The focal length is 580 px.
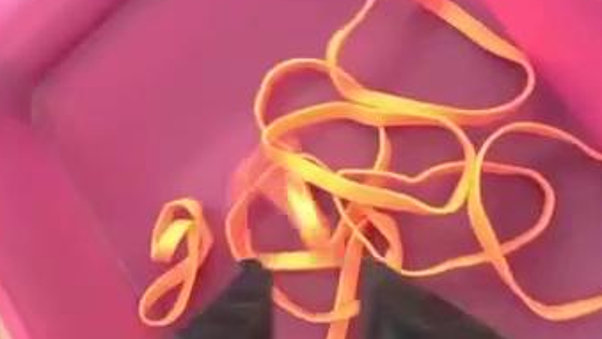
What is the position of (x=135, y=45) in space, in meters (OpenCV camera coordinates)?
(-0.068, -0.051, 0.234)

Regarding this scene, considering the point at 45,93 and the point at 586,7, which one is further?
the point at 45,93

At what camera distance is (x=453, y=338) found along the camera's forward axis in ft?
0.240

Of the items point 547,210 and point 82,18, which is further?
point 82,18

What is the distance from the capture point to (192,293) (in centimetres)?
21.8

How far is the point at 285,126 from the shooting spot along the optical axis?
0.211 metres

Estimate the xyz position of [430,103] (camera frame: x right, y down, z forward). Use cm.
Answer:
(4.5, -2.3, 20.6)

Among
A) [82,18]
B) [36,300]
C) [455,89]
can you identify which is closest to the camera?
[36,300]

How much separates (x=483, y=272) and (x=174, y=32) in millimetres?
148

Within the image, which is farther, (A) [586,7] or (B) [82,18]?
(B) [82,18]

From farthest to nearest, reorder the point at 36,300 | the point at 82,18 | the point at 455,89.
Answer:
the point at 82,18 → the point at 455,89 → the point at 36,300

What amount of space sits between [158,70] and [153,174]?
0.043 meters

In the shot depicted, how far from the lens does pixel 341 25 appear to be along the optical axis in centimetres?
21.5

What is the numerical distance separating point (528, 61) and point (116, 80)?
157 mm

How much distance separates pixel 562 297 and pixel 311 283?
8.3 cm

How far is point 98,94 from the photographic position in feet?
0.774

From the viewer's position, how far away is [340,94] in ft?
0.695

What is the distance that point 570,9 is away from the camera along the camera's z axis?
156 mm

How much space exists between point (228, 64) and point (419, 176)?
0.279 ft

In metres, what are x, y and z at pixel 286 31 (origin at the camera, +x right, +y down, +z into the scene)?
(-0.006, -0.053, 0.221)

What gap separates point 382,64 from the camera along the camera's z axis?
21.1cm

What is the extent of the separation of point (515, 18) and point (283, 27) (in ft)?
0.269

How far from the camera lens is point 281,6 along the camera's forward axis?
22.1 cm
